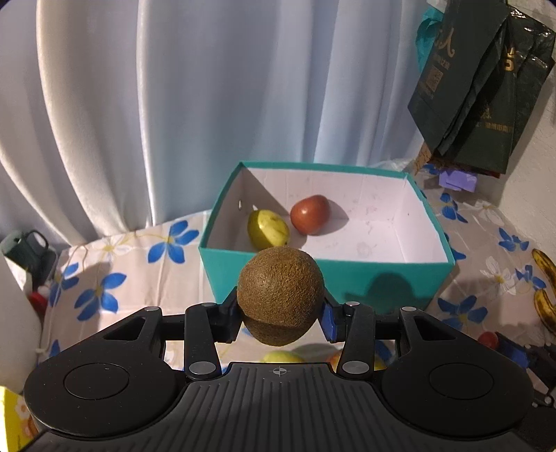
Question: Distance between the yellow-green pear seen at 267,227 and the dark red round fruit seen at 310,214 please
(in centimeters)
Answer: Best guess: 7.1 centimeters.

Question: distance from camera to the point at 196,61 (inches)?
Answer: That's 12.2 inches.

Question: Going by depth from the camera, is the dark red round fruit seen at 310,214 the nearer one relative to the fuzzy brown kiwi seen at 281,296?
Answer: No.

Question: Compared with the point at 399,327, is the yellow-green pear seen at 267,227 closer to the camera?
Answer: No.

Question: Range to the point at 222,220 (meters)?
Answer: Around 0.340 meters.

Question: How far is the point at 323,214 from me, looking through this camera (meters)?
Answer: Looks like 0.399 meters.

